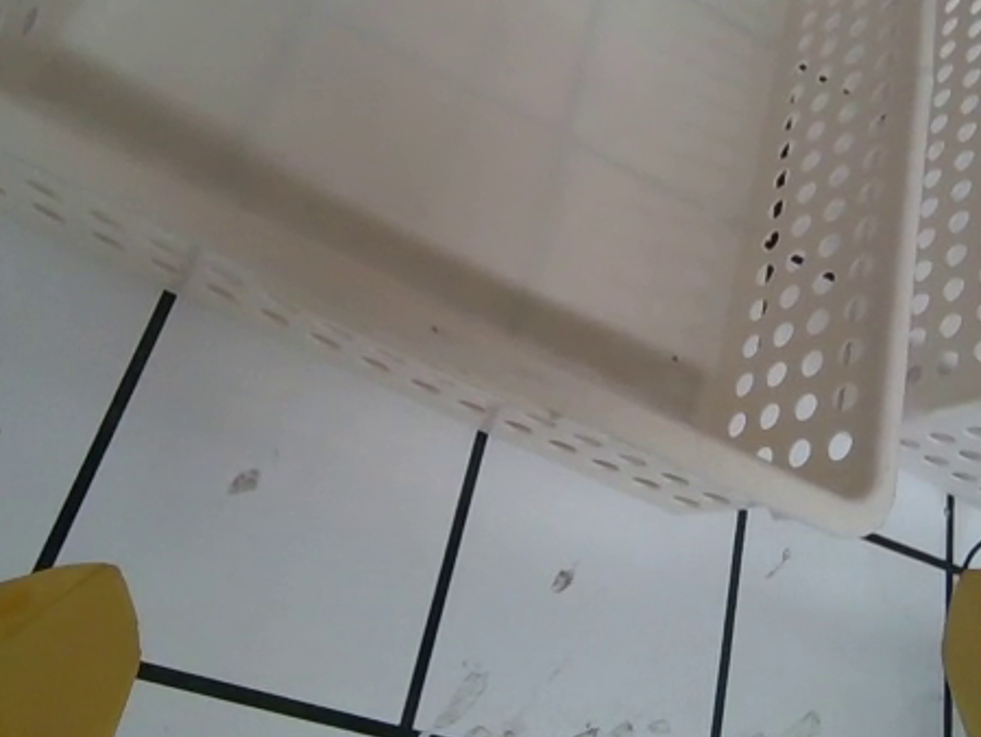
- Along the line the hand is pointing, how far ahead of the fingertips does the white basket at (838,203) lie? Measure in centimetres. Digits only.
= 20.9
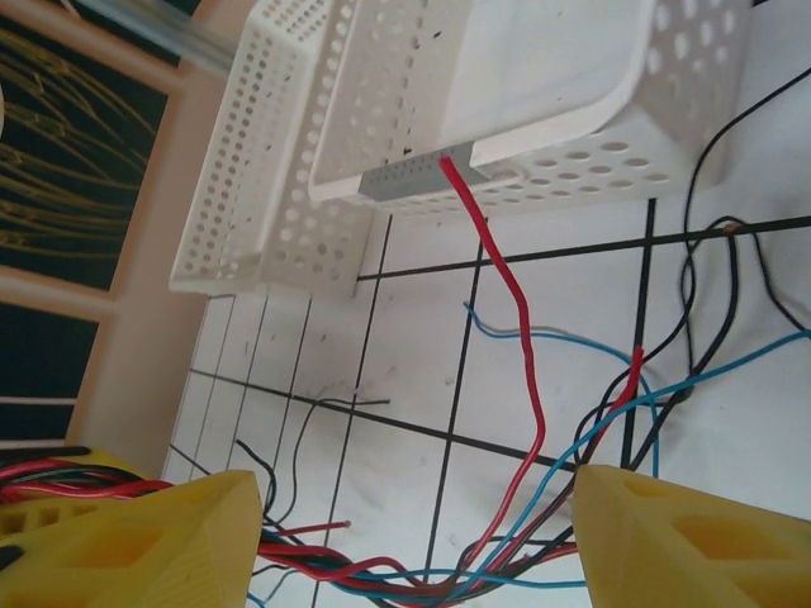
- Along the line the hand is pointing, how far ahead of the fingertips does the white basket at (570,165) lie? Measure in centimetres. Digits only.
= 13.2
